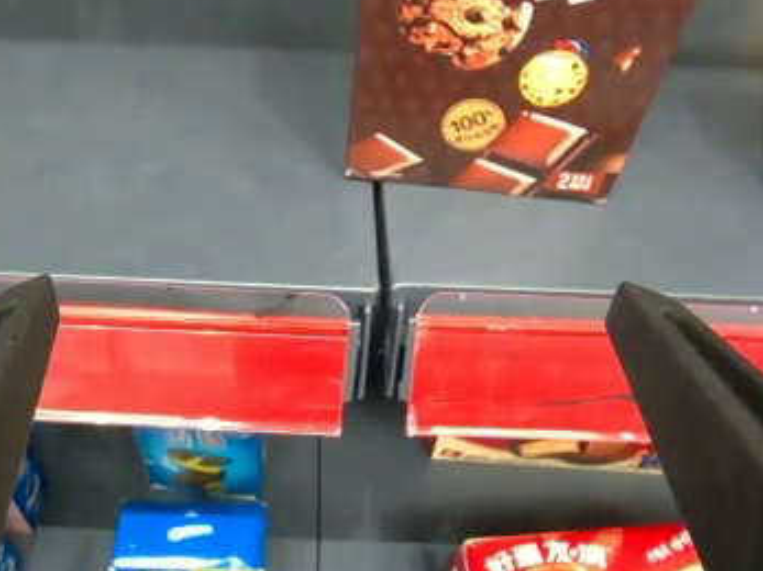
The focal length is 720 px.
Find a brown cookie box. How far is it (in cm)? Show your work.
Location: (522, 51)
Opposite edges: (356, 44), (668, 66)
Span in pixels = √((668 - 356)² + (66 - 44)²) = 313 px
Physical span ≈ 8.8 cm
Depth = focal length · physical span / span in pixels = 720 · 8.8 / 313 = 20.2 cm
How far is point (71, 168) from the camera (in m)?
0.257
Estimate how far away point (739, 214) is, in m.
0.238
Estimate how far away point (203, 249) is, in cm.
23.0
